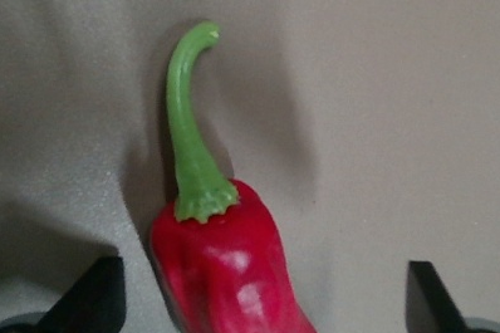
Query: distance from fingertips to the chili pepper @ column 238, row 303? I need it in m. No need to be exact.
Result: 0.04
